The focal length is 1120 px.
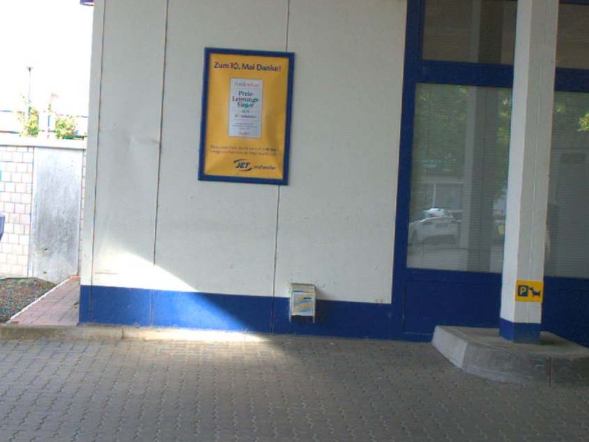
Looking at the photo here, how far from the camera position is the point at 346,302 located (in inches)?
369

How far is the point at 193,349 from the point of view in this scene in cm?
871

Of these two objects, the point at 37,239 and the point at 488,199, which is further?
the point at 37,239

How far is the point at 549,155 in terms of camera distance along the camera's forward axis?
334 inches

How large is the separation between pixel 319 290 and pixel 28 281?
5.85 metres

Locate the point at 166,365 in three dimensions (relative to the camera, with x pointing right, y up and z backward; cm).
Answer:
(-93, -100, -813)

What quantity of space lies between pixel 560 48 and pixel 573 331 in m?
2.24

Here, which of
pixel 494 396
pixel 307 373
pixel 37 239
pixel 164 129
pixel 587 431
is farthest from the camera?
pixel 37 239

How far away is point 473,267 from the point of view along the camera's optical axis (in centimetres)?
951

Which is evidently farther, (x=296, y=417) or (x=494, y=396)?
(x=494, y=396)

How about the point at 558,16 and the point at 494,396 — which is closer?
the point at 494,396

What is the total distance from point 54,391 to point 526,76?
13.7ft

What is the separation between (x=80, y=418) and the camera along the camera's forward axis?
6596 mm

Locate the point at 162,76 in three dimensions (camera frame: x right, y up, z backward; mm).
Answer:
(-1081, 1138, -9160)

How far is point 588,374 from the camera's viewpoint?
8.06 meters

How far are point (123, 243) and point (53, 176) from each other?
16.5ft

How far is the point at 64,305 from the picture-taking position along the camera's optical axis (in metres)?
10.6

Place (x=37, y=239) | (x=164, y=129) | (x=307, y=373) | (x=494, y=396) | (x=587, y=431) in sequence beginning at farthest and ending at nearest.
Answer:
(x=37, y=239) → (x=164, y=129) → (x=307, y=373) → (x=494, y=396) → (x=587, y=431)

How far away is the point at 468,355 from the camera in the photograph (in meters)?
8.49

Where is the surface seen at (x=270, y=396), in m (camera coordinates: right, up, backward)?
(-0.16, -1.08, -7.30)

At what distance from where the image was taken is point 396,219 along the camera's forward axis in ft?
30.8

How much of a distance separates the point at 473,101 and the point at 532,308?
184cm

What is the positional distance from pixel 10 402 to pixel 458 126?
4.43 metres
